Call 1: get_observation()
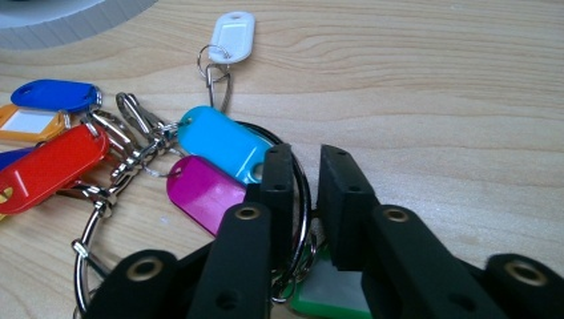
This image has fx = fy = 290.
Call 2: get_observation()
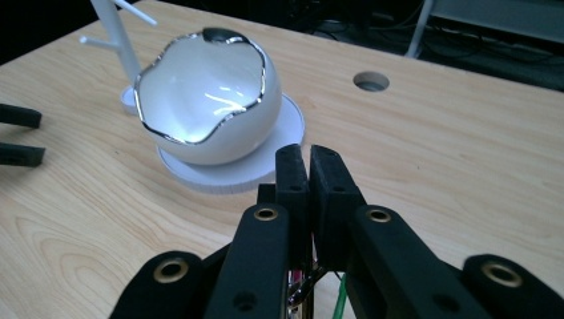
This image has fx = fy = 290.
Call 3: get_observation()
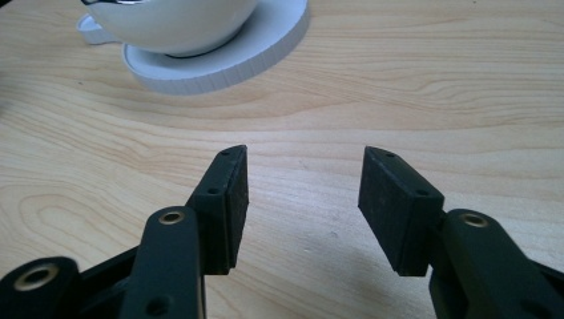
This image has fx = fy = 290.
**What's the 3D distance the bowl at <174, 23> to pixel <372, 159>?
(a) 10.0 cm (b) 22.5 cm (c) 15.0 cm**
c

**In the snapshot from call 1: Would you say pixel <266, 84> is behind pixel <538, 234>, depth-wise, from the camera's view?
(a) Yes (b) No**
a

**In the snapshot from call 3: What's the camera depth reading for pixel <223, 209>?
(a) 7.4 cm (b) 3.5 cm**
a

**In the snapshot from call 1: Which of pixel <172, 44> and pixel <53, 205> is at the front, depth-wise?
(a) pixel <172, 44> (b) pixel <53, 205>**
b

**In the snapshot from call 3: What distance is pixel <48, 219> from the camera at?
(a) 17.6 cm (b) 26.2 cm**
a

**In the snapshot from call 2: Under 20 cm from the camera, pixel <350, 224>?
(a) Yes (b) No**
a

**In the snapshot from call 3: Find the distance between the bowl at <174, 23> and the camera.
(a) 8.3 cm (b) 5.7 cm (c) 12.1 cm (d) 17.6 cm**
d

